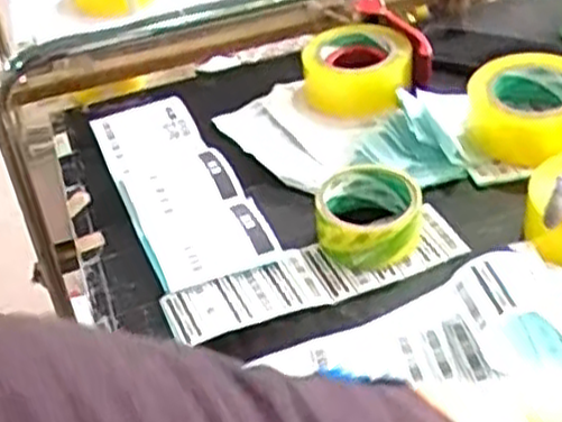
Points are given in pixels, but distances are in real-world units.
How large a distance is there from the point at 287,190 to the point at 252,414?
25.11 inches

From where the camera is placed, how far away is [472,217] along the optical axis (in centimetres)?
81.7

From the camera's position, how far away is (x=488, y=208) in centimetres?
81.5

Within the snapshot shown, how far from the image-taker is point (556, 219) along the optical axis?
674 mm

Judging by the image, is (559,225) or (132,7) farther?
(132,7)

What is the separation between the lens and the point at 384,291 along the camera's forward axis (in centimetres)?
70.4

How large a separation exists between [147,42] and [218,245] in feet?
1.226

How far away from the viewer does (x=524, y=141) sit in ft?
2.640

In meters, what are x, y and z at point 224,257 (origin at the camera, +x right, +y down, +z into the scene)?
(-0.049, 0.040, 0.724)

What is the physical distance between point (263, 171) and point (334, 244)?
16.1 centimetres

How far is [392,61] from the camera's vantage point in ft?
3.006

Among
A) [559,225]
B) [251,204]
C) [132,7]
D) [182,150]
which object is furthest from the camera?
[132,7]

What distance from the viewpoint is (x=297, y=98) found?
96.5cm

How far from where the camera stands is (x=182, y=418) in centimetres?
16.5

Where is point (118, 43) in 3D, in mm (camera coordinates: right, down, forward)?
(-193, -198, 979)

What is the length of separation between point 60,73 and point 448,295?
0.564m

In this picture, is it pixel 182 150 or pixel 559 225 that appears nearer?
pixel 559 225

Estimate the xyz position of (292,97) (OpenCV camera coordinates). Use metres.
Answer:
(0.013, -0.131, 0.959)

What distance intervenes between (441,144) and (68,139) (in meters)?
0.411

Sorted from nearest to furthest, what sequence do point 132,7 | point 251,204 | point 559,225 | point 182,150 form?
point 559,225, point 251,204, point 182,150, point 132,7

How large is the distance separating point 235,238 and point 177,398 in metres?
0.566

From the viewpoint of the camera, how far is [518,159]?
0.813 meters

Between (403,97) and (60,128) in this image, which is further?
(60,128)
